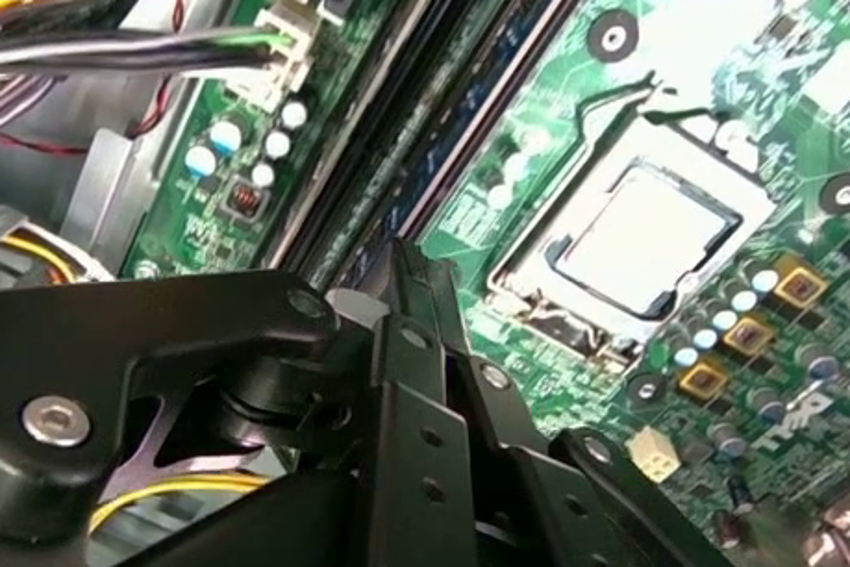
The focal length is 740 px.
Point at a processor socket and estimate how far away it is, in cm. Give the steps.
Location: (652, 210)
Endpoints: (572, 348), (692, 137)
Size in the image = √((692 - 572)² + (348 - 137)²) = 243 px
True size ≈ 6.7 cm
Distance = focal length · true size / size in the image = 740 · 6.7 / 243 = 20.4 cm
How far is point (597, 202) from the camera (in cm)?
18.9
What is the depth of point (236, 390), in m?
0.11
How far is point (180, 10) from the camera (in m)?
0.17
